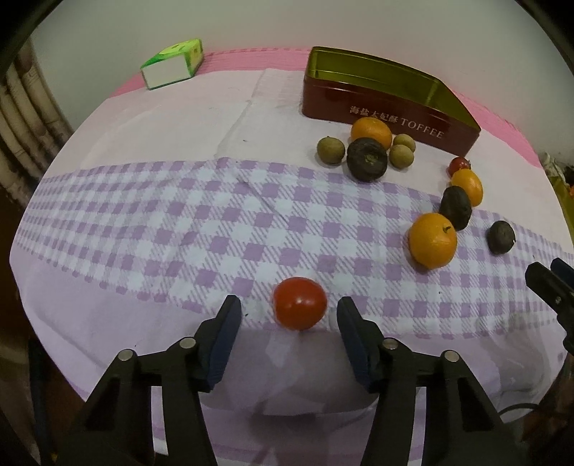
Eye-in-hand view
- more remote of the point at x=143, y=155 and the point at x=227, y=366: The point at x=143, y=155.
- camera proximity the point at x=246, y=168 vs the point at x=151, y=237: The point at x=151, y=237.
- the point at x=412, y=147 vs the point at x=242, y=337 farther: The point at x=412, y=147.
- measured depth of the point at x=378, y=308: 13.9 centimeters.
